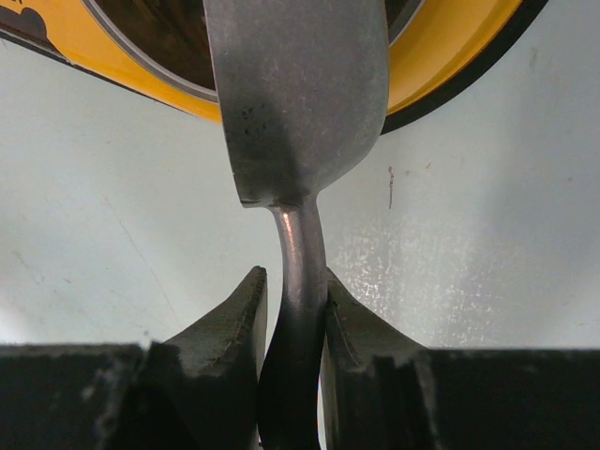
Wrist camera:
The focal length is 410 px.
Which has the lower depth value, point column 427, row 132 or point column 430, row 307?
point column 427, row 132
Camera distance of point column 544, row 287?
0.222 m
What's the depth of point column 287, row 62 in this frame?
0.088 m
Please tell me the depth of point column 557, row 278 as seen from the camera.
0.215 m
Looking at this photo, what's the depth of point column 488, row 61?
0.158 m
